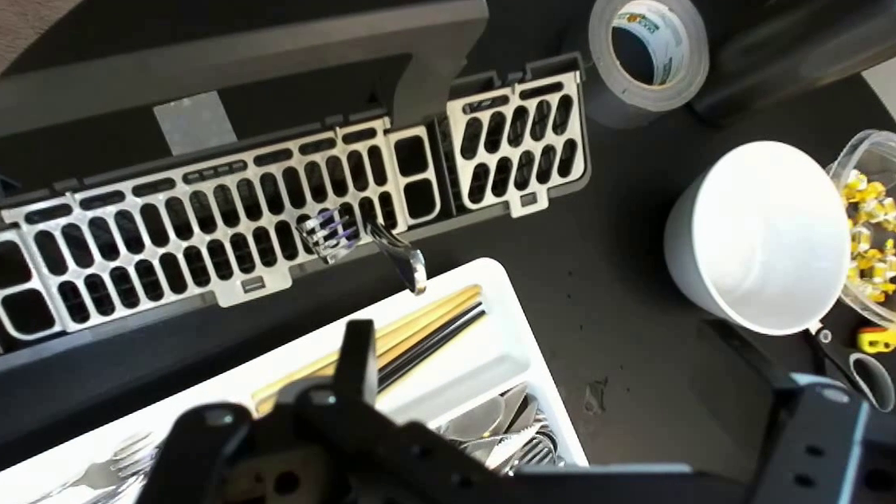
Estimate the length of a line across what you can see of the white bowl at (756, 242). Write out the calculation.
Real size ≈ 16.1 cm
Edge pixels: (683, 195), (845, 276)
Apparent size = √((845 - 683)² + (276 - 195)²) = 181 px
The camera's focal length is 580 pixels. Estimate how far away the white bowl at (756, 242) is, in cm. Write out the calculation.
Distance from the camera = focal length · real size / apparent size = 580 · 16.1 / 181 = 51.6 cm
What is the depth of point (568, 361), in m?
0.516
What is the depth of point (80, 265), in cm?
29.4
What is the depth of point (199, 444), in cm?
10.0
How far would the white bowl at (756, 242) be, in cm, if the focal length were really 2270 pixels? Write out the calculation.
Distance from the camera = focal length · real size / apparent size = 2270 · 16.1 / 181 = 201.9 cm
